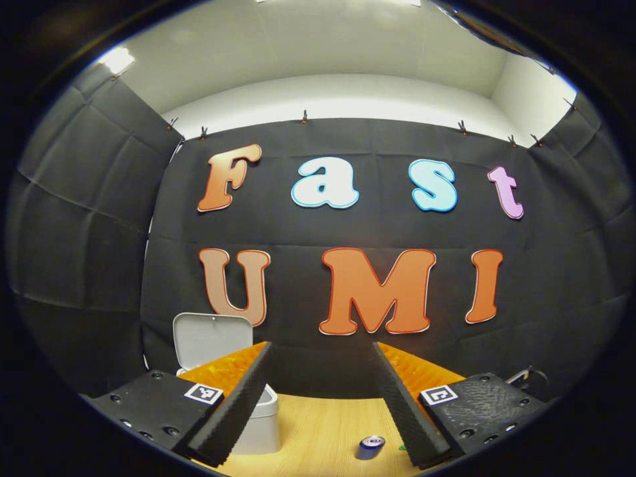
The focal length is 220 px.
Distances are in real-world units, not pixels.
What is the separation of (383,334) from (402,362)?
0.629 meters

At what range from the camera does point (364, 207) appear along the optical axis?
737 millimetres

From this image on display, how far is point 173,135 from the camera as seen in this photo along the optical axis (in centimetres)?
90.2

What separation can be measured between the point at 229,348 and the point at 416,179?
89.3cm

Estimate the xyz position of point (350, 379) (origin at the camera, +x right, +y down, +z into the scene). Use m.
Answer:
(0.121, 0.613, 0.635)

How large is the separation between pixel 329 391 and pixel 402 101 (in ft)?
5.541

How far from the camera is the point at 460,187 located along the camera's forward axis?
0.690 m

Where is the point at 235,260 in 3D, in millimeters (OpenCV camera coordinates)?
(-311, 94, 754)

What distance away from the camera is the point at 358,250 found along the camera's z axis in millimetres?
679

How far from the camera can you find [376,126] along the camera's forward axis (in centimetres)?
82.6

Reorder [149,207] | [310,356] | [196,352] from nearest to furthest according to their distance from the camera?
[196,352]
[310,356]
[149,207]

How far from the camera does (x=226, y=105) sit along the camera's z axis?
1151 mm

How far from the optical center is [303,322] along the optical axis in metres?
0.682

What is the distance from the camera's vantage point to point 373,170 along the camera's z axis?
0.767 m

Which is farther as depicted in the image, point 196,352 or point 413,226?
point 413,226

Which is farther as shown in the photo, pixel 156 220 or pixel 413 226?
pixel 156 220

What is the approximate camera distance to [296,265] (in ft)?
2.326

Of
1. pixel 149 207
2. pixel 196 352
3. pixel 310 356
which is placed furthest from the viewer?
pixel 149 207

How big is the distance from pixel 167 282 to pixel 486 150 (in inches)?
65.34

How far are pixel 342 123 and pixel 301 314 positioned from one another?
95.5cm

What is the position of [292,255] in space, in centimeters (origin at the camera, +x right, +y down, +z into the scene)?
(-8.7, 6.5, 71.8)

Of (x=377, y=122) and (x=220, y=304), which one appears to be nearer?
(x=220, y=304)

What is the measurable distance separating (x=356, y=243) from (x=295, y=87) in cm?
128.1
